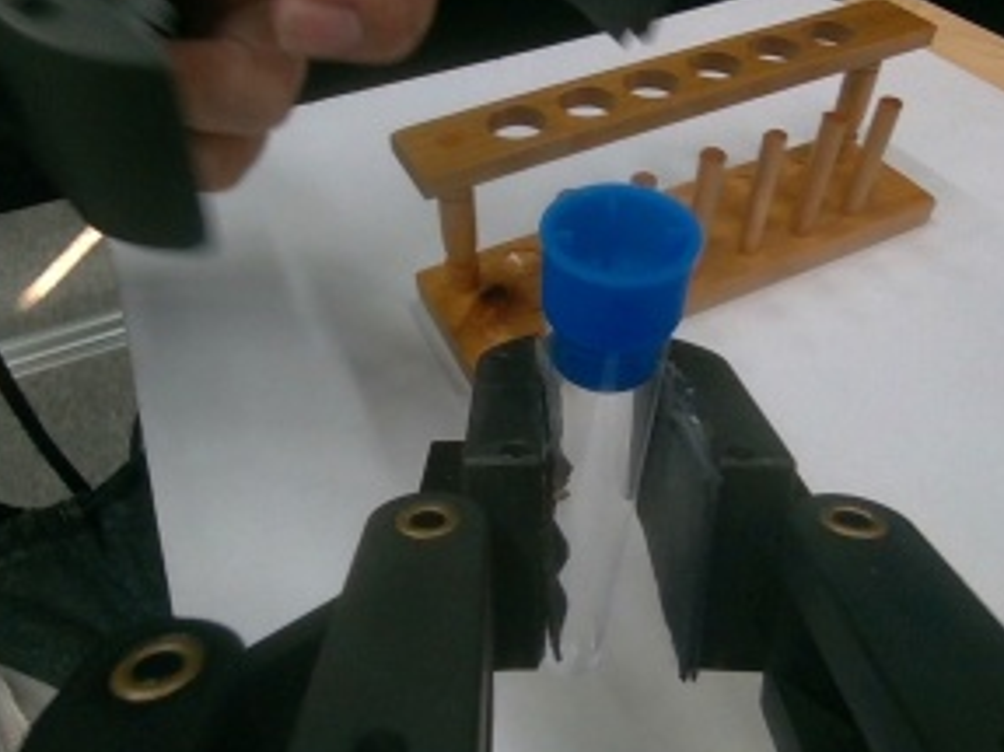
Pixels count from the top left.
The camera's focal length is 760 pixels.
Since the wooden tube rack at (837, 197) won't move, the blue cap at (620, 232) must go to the right in the image to meet it.
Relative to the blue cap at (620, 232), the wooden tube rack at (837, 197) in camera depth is farther.
